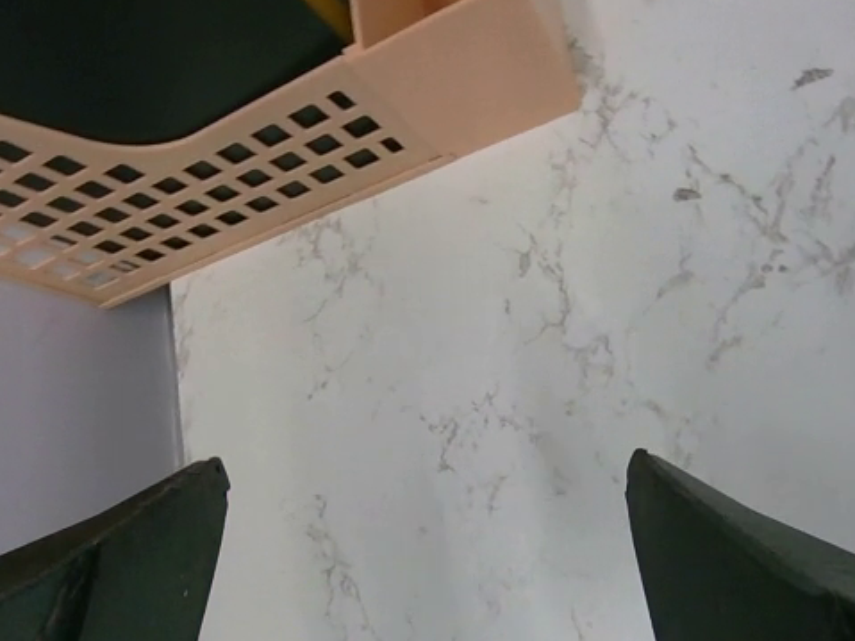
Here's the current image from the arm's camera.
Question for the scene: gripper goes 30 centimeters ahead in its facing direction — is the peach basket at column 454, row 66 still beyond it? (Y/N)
N
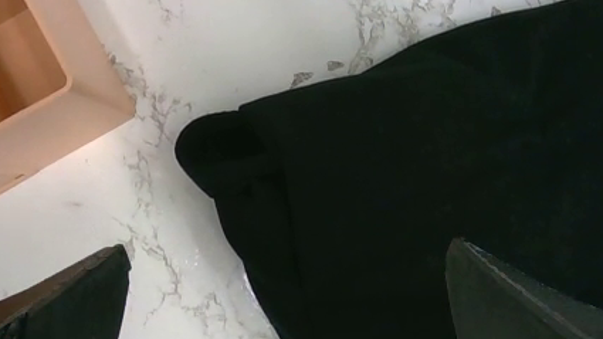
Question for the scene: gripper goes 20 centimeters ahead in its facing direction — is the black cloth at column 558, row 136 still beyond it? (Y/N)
N
